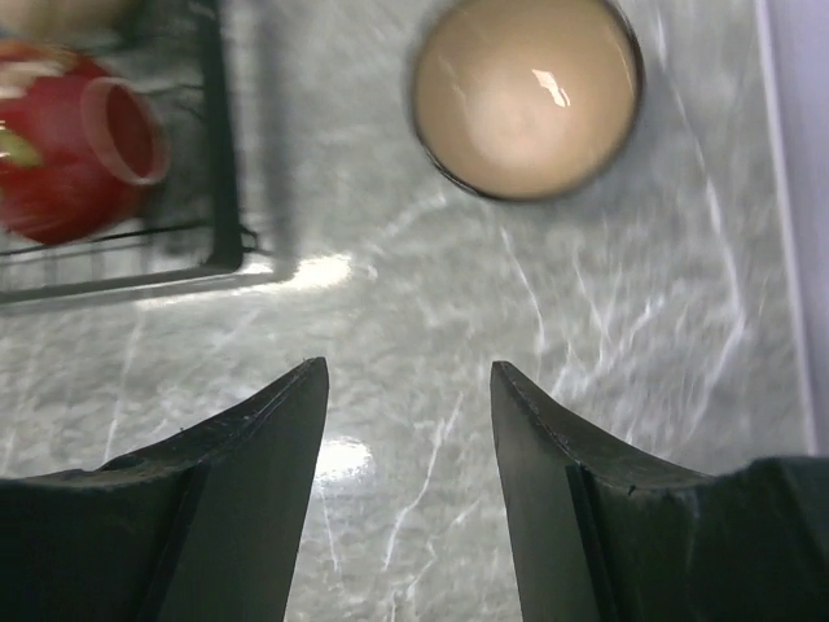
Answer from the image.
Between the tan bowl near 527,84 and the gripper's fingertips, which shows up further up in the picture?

the tan bowl near 527,84

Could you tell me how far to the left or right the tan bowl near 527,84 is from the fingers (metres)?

0.070 right

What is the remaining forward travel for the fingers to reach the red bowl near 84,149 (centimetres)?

14.8

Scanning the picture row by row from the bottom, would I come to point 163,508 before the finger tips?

yep

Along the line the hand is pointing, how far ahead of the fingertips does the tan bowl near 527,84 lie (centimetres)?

23.8

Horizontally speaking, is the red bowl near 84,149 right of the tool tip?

nope

